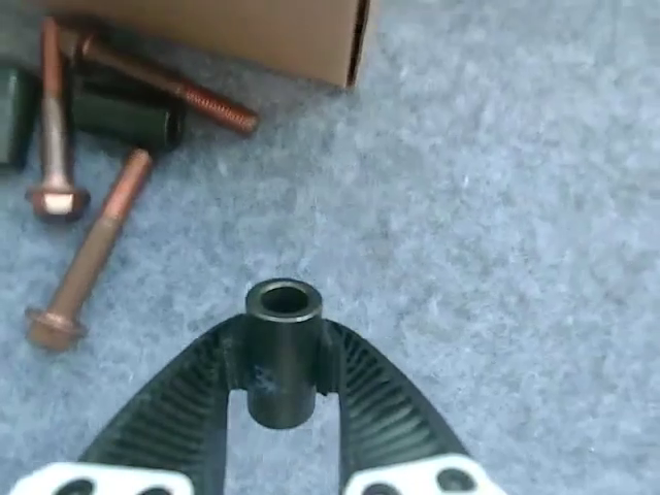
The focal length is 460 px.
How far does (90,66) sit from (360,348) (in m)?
0.15

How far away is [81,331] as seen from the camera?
16.7 cm

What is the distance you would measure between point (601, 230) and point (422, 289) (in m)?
0.07

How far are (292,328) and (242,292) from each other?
0.233 feet

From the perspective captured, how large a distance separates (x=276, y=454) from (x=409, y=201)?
0.10 meters

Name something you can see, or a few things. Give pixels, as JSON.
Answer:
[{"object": "sleeve", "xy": [284, 310]}]

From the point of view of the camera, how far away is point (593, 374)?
0.17 metres

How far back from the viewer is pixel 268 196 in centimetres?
17.4

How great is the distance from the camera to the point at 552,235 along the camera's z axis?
0.17 metres

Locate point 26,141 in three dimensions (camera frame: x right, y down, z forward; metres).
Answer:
(-0.114, -0.039, 0.171)

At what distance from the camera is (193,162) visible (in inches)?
6.98

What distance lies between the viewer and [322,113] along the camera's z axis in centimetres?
17.3

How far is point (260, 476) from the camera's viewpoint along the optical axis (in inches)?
6.44

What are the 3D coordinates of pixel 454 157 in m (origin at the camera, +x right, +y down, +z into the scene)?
(0.042, -0.033, 0.167)

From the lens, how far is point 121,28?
178mm
